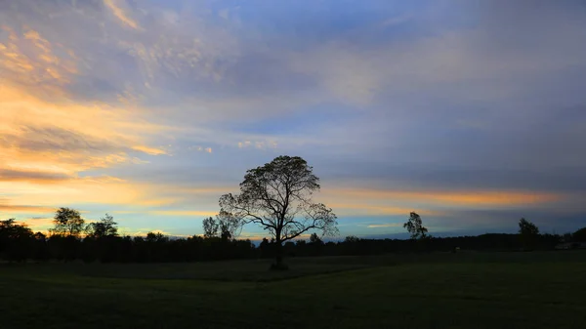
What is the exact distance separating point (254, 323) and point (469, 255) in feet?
222

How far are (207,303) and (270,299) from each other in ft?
13.5

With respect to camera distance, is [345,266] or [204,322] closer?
[204,322]

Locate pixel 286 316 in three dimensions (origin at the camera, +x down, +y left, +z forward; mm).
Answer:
(6260, 261, 16016)

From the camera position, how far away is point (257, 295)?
2383cm

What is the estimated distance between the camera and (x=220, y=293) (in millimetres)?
24844

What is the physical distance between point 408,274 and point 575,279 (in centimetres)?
1289

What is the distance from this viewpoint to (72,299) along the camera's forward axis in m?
17.0

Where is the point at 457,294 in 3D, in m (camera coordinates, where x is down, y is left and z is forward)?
(7.67, -9.72, 23.03)

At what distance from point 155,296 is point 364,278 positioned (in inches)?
820

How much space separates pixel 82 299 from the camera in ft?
56.6

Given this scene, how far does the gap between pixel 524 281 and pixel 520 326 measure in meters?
15.9

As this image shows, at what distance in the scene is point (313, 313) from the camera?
669 inches

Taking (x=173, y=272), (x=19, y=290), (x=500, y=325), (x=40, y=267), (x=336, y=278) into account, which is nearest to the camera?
(x=500, y=325)

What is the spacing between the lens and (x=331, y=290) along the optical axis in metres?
27.5

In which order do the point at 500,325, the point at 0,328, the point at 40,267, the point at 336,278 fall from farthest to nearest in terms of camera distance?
the point at 40,267, the point at 336,278, the point at 500,325, the point at 0,328

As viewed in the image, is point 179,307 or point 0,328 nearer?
point 0,328

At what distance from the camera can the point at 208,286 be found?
107ft

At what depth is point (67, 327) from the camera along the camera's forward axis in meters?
12.6

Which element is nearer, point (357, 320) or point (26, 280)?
point (357, 320)

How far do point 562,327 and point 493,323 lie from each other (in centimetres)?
221

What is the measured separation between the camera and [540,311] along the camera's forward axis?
17125 mm

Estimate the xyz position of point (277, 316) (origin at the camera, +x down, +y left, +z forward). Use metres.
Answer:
(6.21, 0.62, 15.89)
